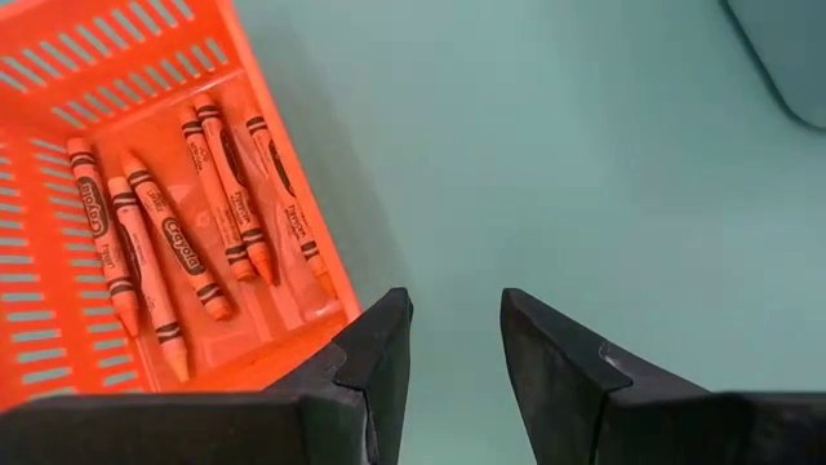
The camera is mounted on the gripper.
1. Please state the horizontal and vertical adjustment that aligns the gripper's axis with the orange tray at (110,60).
13.4 centimeters to the left and 6.5 centimeters up.
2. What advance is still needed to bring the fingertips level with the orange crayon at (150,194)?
7.8 centimeters forward.
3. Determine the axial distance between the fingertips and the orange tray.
I'd say 8.3 centimeters.
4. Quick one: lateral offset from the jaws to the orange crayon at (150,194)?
It's 12.6 centimeters to the left.
